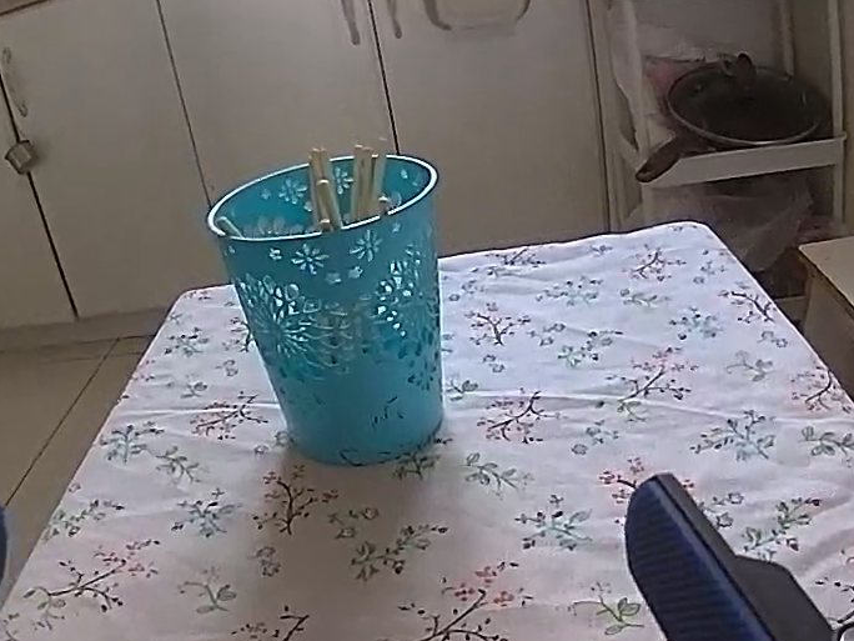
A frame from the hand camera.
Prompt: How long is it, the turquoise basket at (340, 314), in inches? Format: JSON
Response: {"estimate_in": 7.7}

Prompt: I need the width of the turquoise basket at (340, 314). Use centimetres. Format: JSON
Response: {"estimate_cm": 11.3}

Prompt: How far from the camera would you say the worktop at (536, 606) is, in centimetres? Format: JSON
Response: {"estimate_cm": 32.4}

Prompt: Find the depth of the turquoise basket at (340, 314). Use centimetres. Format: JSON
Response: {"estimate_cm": 40.3}

